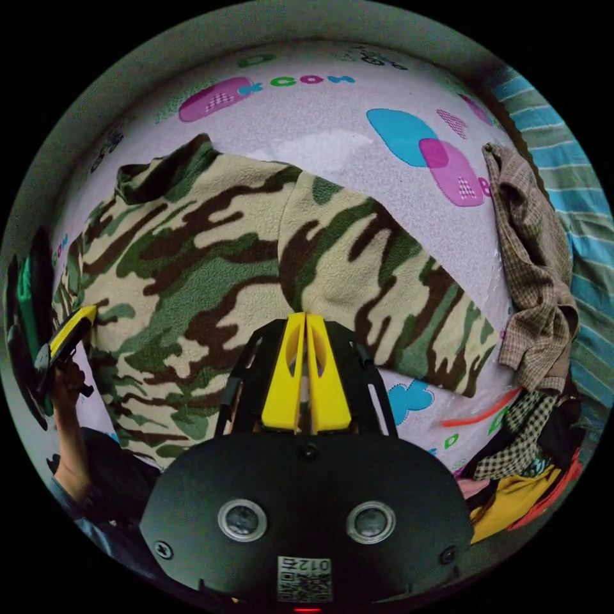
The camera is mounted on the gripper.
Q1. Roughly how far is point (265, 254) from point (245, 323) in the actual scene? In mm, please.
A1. 68 mm

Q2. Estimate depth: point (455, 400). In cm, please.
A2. 20.6 cm

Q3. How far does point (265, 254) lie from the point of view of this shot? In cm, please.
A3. 16.0 cm

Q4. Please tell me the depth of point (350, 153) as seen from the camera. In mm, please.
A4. 155 mm

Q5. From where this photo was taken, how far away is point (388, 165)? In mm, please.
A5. 159 mm

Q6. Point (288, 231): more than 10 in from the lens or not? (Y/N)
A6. N

